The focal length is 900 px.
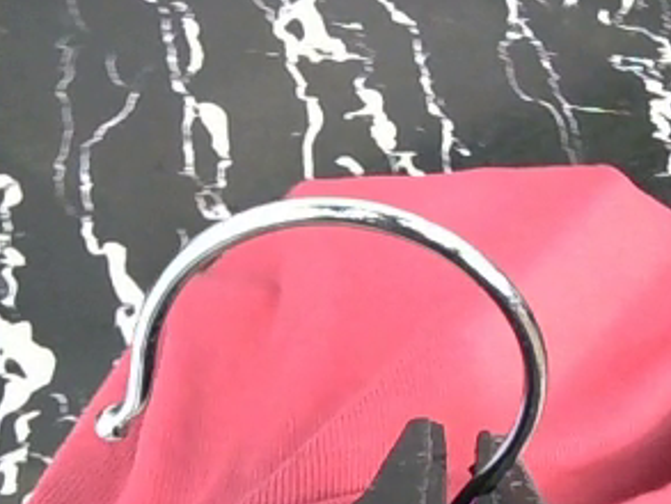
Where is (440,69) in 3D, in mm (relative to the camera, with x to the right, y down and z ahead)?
(45, -76, 382)

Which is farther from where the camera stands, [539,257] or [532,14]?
[532,14]

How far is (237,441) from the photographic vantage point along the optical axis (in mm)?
290

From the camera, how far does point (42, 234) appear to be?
415mm

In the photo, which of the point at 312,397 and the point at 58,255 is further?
the point at 58,255

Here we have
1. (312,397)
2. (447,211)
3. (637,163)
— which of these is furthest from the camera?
(637,163)

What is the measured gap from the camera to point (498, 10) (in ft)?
1.253

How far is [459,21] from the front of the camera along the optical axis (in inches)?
15.17

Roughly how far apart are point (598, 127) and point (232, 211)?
6.19 inches

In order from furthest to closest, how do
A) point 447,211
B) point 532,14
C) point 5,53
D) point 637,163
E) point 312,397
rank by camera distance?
point 5,53, point 532,14, point 637,163, point 447,211, point 312,397

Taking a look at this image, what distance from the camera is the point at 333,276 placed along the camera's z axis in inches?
12.23

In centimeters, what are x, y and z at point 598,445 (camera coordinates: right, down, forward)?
(8.7, 6.4, 28.4)

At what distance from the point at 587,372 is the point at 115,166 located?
22.9 centimetres

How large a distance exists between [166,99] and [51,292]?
97 millimetres

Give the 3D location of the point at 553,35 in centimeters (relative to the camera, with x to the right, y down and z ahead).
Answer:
(9.1, -9.0, 37.2)

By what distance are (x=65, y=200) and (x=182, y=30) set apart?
3.57 inches

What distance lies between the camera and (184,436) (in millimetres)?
287

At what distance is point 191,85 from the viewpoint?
1.353 feet

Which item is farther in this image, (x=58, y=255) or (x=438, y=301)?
(x=58, y=255)

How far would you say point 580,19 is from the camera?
1.216ft

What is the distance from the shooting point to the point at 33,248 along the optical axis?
41.5cm

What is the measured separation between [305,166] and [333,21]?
0.066 m

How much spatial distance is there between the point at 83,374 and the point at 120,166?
0.092 metres
